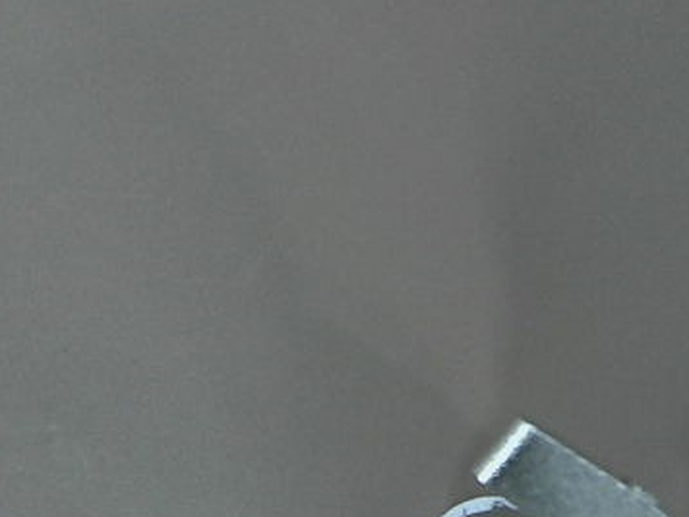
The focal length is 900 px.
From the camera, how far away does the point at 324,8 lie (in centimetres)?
20.0

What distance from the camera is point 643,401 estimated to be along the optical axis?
0.666 feet

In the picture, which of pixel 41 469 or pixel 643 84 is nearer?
pixel 643 84

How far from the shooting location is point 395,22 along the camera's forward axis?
199 millimetres

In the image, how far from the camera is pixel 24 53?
0.207 metres

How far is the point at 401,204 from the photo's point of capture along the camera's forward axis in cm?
20.3

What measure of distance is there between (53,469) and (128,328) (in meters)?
0.036

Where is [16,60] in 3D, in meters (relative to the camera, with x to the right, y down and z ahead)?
(-0.073, -0.044, 0.207)

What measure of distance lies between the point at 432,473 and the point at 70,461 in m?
0.082

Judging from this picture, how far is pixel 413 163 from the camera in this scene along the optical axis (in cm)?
20.2

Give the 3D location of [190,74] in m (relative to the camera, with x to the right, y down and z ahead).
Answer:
(-0.034, -0.041, 0.204)

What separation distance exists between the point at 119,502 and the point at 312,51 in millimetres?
111

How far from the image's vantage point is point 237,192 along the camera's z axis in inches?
8.12

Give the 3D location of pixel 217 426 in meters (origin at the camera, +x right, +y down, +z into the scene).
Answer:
(-0.028, 0.038, 0.212)

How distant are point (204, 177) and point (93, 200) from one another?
25mm

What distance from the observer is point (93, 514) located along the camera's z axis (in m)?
0.216

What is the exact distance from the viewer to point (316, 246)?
0.206 meters

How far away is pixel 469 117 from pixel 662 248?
2.10 inches

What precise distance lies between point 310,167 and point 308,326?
3.6 cm
